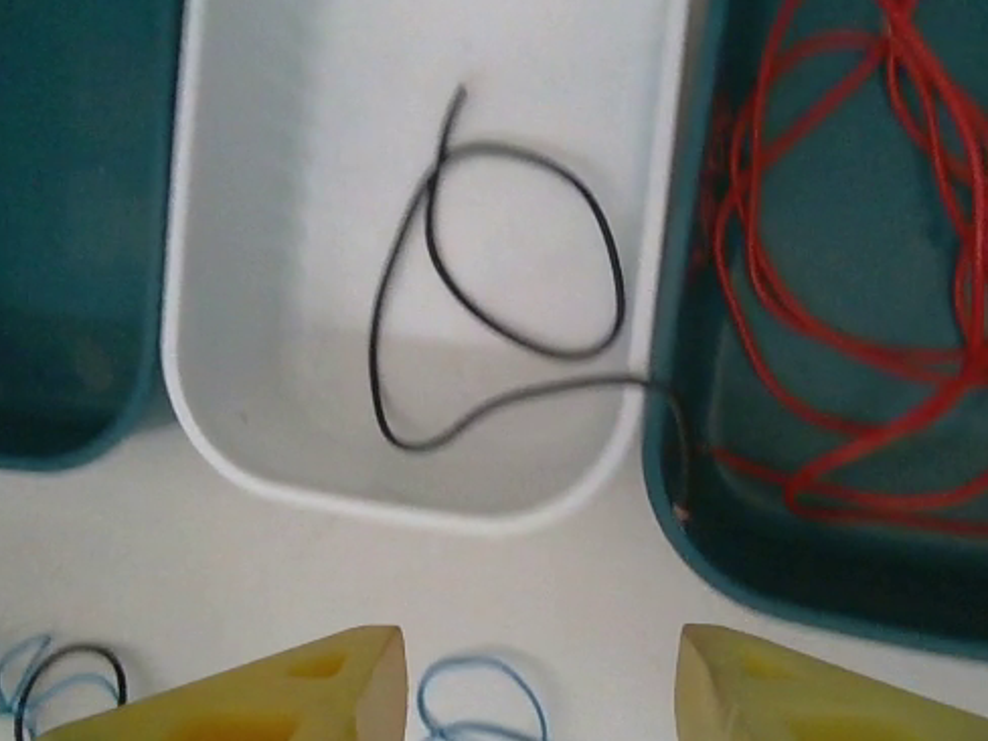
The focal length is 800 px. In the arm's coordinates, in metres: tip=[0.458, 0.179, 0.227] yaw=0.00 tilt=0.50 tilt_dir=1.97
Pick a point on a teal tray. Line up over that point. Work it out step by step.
Teal tray: pixel (33, 5)
Where the gripper would land: (638, 490)
Offset right in the image ≈ -0.272 m
Offset up in the image ≈ 0.195 m
Image right, in the arm's axes = (cos(yaw), sin(yaw)) = (cos(0.00), sin(0.00)) = (1.000, 0.000)
Image up, in the arm's axes = (-sin(yaw), cos(yaw)) = (0.000, 1.000)
Move = offset right · image right + offset up · image up = -0.272 · (1.000, 0.000) + 0.195 · (0.000, 1.000) = (-0.272, 0.195) m
Target = tip + move = (0.458, 0.179) + (-0.272, 0.195) = (0.186, 0.374) m
Length of the move = √((-0.272)² + 0.195²) = 0.335 m
Lined up before the move (within 0.02 m)? 0.335 ≥ 0.02, so no
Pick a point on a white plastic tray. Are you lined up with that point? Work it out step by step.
White plastic tray: pixel (343, 11)
Where the gripper would land: (638, 490)
Offset right in the image ≈ -0.123 m
Offset up in the image ≈ 0.177 m
Image right, in the arm's axes = (cos(yaw), sin(yaw)) = (cos(0.00), sin(0.00)) = (1.000, 0.000)
Image up, in the arm's axes = (-sin(yaw), cos(yaw)) = (0.000, 1.000)
Move = offset right · image right + offset up · image up = -0.123 · (1.000, 0.000) + 0.177 · (0.000, 1.000) = (-0.123, 0.177) m
Target = tip + move = (0.458, 0.179) + (-0.123, 0.177) = (0.335, 0.356) m
Length of the move = √((-0.123)² + 0.177²) = 0.216 m
Lined up (within 0.02 m)? 0.216 ≥ 0.02, so no
